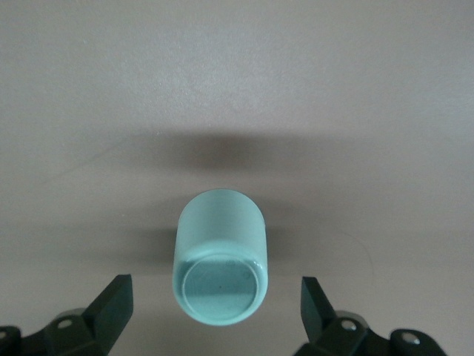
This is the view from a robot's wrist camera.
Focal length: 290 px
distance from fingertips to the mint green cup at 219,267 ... 1 centimeter
